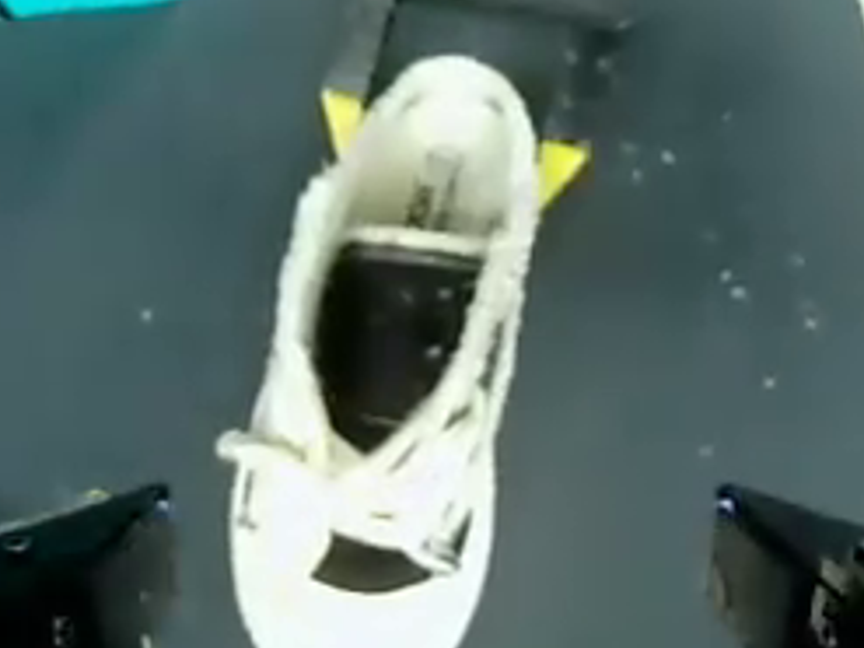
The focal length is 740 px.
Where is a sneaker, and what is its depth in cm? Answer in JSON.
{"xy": [369, 450], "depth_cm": 23.8}
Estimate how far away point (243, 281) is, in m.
0.34
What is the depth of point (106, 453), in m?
0.30
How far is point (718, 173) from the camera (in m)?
0.35
